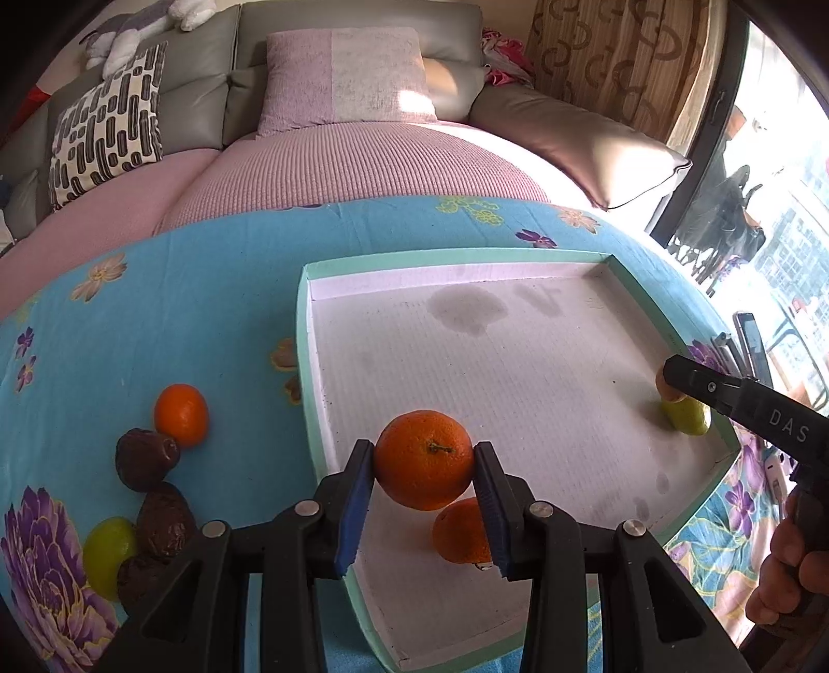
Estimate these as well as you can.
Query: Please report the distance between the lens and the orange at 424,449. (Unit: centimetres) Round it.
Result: roughly 11 centimetres
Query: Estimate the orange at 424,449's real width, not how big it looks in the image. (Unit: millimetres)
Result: roughly 35 millimetres
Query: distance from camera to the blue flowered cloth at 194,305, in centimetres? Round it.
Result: roughly 20 centimetres
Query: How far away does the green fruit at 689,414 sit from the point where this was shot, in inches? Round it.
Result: roughly 7 inches
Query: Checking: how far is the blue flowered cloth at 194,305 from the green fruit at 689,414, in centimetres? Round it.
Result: roughly 38 centimetres
